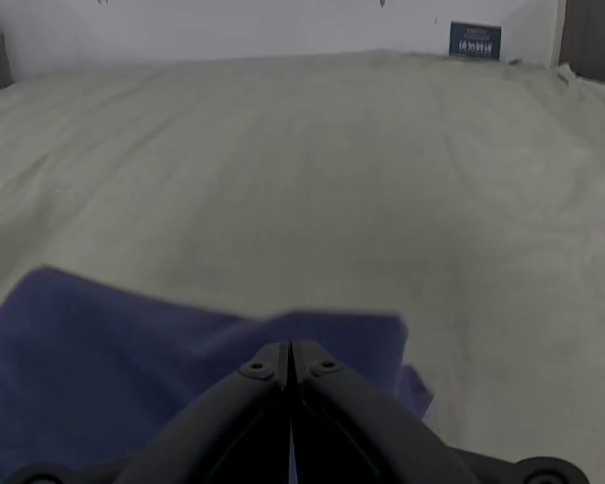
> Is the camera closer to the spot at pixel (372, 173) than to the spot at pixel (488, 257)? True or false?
false
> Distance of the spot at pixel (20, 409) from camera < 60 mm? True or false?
false
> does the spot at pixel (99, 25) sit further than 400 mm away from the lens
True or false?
true
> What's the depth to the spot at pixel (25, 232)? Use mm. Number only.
278
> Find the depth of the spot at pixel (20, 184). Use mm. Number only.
349
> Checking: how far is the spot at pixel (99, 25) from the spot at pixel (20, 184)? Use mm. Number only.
1050
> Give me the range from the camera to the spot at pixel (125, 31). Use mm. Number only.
1014
